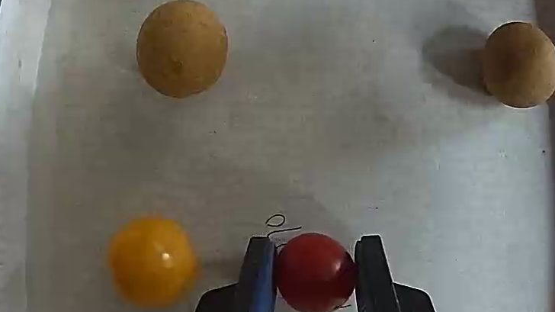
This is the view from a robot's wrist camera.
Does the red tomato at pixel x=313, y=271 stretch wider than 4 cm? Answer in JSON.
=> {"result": false}
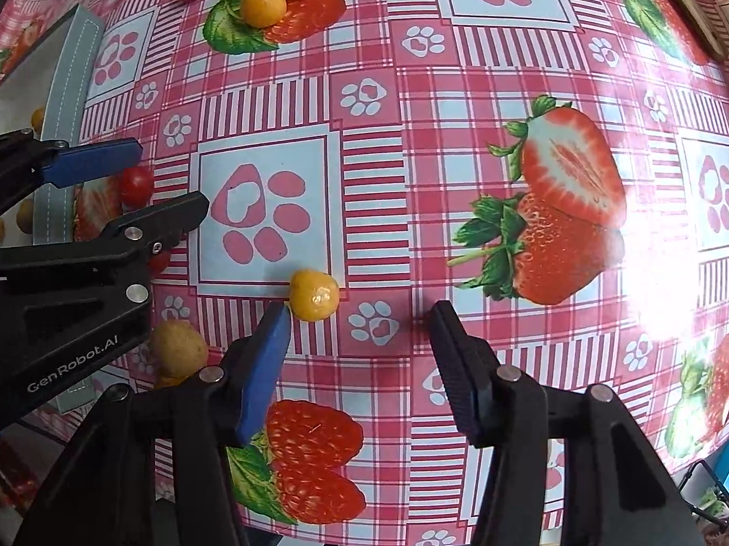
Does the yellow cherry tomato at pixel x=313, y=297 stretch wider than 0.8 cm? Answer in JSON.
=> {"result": true}
